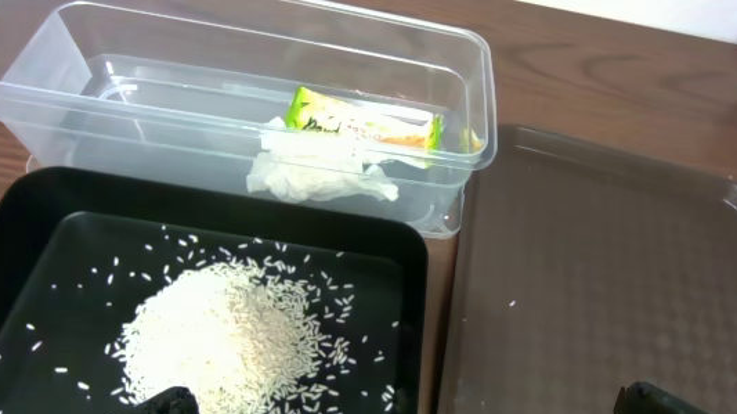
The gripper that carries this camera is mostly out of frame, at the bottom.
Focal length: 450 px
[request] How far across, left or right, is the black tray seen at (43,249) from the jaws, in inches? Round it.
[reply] The horizontal offset in the image from the tool tip to the black tray seen at (43,249) is 10 inches left.
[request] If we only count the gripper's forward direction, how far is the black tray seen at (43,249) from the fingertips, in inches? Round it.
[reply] Along the tool axis, the black tray seen at (43,249) sits beyond the tool tip by 8 inches.
